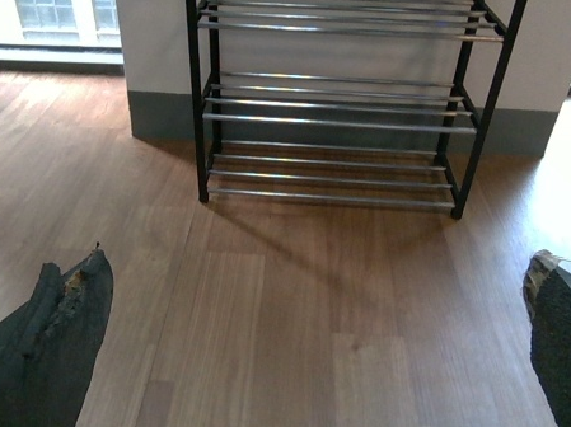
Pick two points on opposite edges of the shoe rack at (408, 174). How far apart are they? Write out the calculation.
Real span ≈ 48.9 cm
Edges: (187, 32), (515, 37)
Apparent span = √((515 - 187)² + (37 - 32)²) = 328 px
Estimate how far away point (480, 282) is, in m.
0.782
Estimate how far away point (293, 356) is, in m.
0.677
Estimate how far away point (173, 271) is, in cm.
80.0
